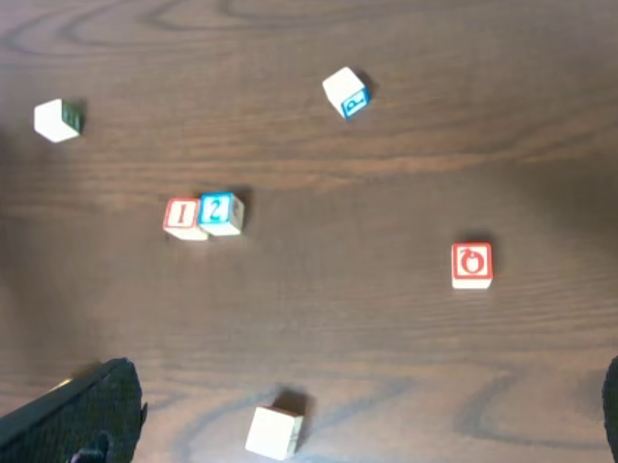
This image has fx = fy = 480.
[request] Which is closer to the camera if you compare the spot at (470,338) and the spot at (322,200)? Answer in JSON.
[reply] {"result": "spot at (470,338)"}
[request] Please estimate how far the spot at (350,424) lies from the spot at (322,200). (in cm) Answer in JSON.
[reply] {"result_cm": 19.5}
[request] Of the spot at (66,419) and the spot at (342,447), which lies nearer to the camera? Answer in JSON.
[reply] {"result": "spot at (66,419)"}
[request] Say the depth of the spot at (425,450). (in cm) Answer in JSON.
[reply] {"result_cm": 35.9}
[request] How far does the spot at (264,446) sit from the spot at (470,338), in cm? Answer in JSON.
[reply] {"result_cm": 17.8}
